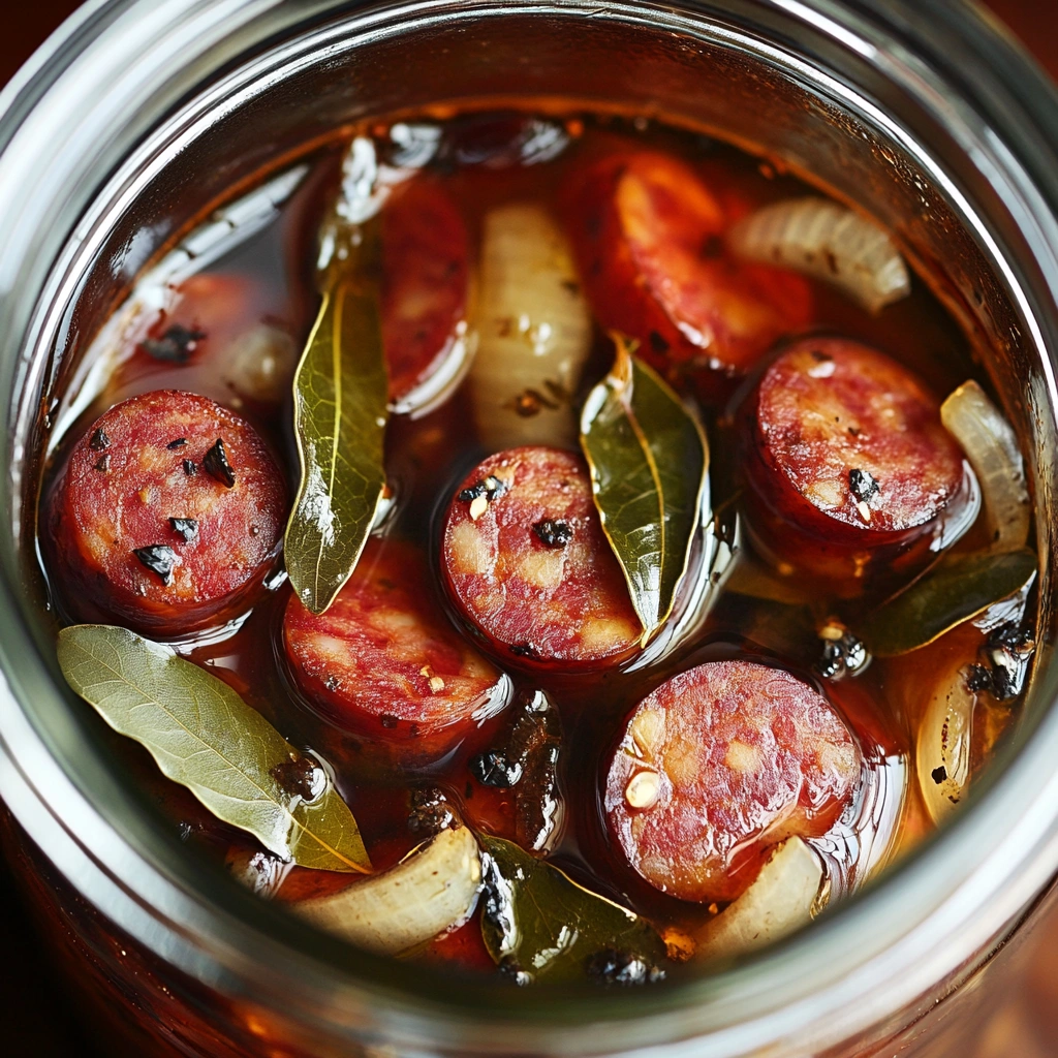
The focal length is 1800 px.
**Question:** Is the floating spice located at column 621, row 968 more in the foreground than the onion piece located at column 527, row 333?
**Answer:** Yes

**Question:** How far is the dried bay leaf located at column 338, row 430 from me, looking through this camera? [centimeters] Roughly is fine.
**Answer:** The dried bay leaf located at column 338, row 430 appears at a camera distance of 18 cm.

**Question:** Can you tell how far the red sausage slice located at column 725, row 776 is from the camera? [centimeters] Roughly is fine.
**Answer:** Seen from the camera, the red sausage slice located at column 725, row 776 lies at a depth of 17 cm.

